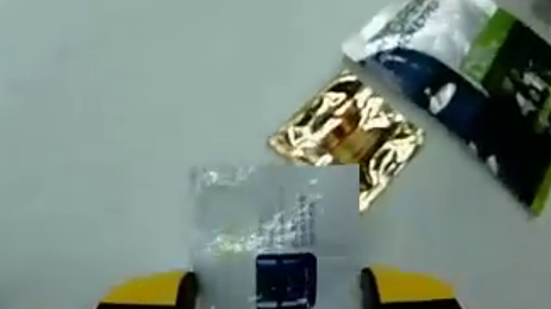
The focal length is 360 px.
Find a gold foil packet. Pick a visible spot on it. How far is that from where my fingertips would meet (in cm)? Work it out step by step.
Where the fingertips would meet: at (264, 245), depth ≈ 12.4 cm
Gold foil packet: at (345, 126), depth ≈ 19.8 cm
Forward = object depth - fingertip depth = 19.8 - 12.4 = 7.4 cm
Right of the fingertips ≈ 4.3 cm
Down from the fingertips ≈ -3.9 cm
Total distance = √(forward² + right² + down²) = √(7.4² + 4.3² + (-3.9)²) = 9.4 cm
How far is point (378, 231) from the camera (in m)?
0.17
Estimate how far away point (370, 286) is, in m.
0.09
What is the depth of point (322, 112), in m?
0.20
